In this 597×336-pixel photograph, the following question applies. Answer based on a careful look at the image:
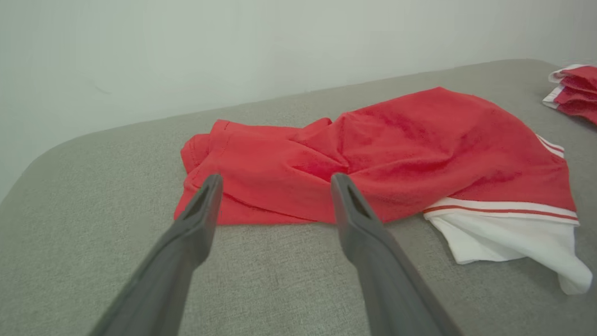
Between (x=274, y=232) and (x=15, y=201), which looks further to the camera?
(x=15, y=201)

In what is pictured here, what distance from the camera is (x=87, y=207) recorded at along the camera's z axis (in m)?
0.29

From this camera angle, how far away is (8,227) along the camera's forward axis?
279 millimetres

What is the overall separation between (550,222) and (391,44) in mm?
531

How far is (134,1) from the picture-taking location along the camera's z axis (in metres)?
0.45

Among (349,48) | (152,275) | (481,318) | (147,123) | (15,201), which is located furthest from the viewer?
(349,48)

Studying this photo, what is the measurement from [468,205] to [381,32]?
50.7cm

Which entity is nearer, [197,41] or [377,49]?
[197,41]

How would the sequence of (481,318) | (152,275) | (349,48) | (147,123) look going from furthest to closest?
1. (349,48)
2. (147,123)
3. (481,318)
4. (152,275)

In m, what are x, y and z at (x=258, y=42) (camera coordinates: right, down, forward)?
(-0.085, -0.264, 0.561)

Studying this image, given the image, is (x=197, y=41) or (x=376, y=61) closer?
(x=197, y=41)

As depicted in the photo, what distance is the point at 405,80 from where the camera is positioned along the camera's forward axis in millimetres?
524

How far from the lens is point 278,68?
61.1 cm

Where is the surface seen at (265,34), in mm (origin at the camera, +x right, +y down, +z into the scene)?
(-69, -278, 556)

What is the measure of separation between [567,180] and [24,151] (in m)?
0.91

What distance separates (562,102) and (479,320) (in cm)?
36.6

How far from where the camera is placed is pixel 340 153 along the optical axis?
0.921ft

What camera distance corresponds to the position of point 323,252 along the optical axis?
0.25 meters

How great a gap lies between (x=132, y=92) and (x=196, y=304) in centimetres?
49.7

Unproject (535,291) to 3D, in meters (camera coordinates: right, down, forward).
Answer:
(0.192, 0.101, 0.237)

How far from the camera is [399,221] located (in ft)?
0.88

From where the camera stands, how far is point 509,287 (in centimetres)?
23.7

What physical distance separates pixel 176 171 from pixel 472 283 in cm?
31.3
